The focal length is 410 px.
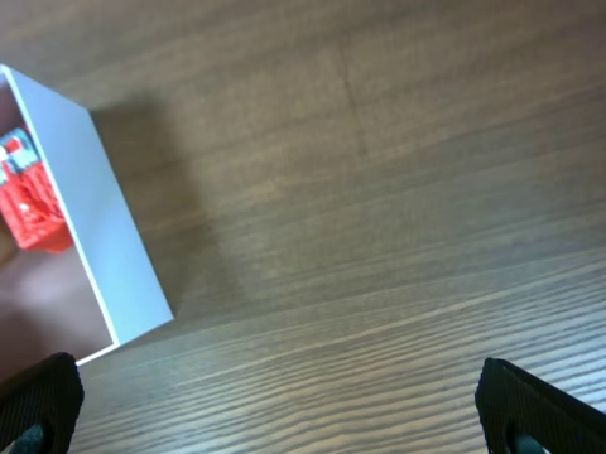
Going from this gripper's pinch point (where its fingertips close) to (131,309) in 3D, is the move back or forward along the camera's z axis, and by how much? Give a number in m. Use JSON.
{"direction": "forward", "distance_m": 0.172}

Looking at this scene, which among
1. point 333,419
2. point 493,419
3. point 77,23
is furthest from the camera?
point 77,23

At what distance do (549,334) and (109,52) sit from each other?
0.414 meters

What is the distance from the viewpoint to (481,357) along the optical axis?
1.021ft

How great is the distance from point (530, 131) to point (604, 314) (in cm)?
14.3

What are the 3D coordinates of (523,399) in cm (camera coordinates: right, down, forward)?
(4.2, 3.3, 8.0)

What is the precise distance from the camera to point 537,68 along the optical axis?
12.46 inches

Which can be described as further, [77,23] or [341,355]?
[77,23]

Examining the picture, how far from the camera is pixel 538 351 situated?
0.309 metres

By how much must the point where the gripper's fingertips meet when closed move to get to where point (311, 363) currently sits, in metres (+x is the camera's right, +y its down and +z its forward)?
(0.012, 0.071, 0.223)

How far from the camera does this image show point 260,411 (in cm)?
31.8

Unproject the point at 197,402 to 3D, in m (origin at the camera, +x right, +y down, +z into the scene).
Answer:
(-0.084, 0.140, 0.321)

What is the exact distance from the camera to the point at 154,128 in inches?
13.03

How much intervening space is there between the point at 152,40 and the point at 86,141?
0.103m

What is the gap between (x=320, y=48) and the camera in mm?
326

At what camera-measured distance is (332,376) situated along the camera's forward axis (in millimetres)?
316

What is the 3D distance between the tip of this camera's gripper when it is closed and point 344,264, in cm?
22.7

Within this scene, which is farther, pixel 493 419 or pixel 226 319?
pixel 226 319

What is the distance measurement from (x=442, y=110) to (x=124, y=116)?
0.256 meters

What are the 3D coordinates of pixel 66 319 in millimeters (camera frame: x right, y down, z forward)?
(-197, 77, 327)

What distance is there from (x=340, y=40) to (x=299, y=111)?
65mm

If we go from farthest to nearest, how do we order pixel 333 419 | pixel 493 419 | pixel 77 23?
pixel 77 23 → pixel 333 419 → pixel 493 419

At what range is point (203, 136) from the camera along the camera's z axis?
1.077 ft

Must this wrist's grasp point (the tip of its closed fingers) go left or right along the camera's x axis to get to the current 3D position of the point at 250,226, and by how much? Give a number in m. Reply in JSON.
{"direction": "left", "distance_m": 0.036}

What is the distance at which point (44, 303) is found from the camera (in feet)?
1.077

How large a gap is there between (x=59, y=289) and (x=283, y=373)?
0.648 feet
